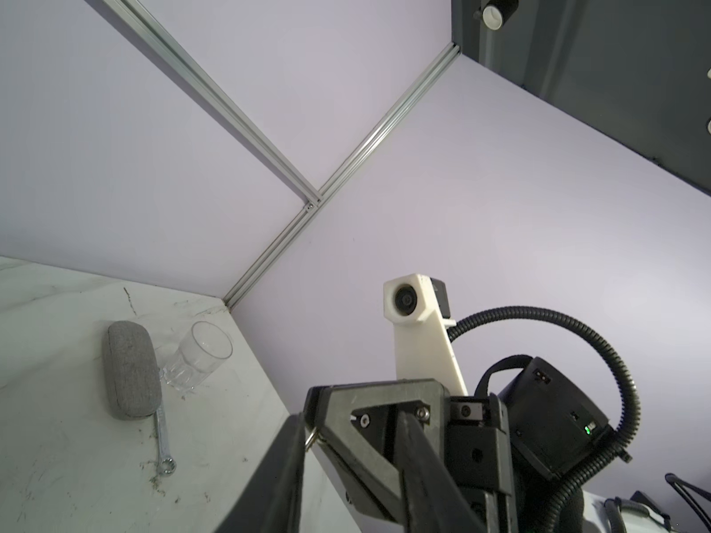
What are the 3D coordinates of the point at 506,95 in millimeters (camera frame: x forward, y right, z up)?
(779, 394, 418)

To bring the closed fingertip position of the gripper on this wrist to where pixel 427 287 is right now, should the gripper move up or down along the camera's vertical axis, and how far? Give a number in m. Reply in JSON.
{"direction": "up", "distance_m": 0.036}

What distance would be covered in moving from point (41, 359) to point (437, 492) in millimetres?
538

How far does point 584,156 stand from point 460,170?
27.1 centimetres

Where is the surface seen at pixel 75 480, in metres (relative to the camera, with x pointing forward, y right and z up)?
(0.330, -0.306, -0.219)

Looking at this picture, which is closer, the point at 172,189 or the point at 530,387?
the point at 530,387

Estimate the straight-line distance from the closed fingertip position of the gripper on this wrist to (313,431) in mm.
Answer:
44

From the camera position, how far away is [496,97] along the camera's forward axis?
30.99 inches

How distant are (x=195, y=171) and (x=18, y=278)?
0.302 metres

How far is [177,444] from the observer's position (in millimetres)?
448

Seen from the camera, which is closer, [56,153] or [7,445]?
[7,445]

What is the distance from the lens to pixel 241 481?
0.487m

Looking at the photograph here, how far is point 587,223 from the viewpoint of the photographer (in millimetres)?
664

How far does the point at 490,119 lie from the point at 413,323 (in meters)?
0.754

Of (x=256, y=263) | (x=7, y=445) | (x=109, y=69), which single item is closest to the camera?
(x=7, y=445)

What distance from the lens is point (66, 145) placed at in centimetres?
43.3

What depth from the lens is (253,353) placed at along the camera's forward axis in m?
0.852

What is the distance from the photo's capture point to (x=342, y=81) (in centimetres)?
67.0

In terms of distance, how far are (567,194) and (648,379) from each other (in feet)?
1.248

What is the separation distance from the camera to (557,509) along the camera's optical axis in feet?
0.654

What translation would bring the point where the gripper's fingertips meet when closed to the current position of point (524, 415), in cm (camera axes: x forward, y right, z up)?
(11.9, 12.0, -4.9)

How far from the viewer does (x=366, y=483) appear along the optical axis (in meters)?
0.138

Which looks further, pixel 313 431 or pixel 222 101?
pixel 222 101

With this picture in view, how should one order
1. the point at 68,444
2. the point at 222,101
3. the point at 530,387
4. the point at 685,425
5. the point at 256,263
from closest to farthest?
the point at 530,387 → the point at 68,444 → the point at 222,101 → the point at 685,425 → the point at 256,263

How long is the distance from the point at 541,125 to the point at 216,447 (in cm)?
94.3

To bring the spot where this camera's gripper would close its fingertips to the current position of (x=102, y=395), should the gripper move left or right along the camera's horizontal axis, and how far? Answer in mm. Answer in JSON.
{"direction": "left", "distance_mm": 348}

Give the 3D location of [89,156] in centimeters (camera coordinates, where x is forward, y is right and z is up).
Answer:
(45.9, -41.0, 15.9)
